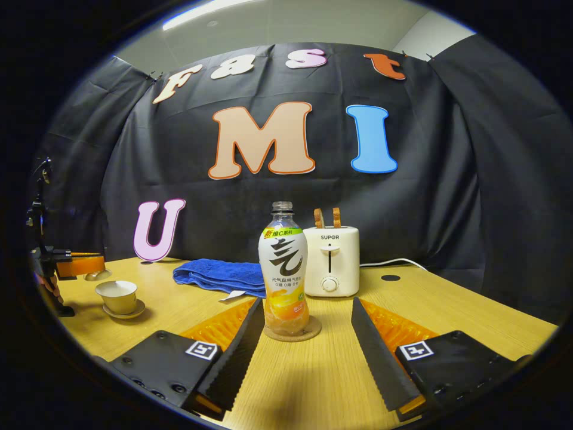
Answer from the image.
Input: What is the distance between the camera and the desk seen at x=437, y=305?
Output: The camera is 245 millimeters from the desk seen at x=437, y=305.
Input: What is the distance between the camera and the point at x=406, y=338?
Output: The camera is 72 millimeters from the point at x=406, y=338.
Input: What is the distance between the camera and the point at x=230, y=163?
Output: The camera is 600 millimeters from the point at x=230, y=163.
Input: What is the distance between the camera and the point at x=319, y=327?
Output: The camera is 245 millimeters from the point at x=319, y=327.
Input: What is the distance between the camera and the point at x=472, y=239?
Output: The camera is 482 millimeters from the point at x=472, y=239.
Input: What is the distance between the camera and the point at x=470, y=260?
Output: The camera is 487 millimeters from the point at x=470, y=260.
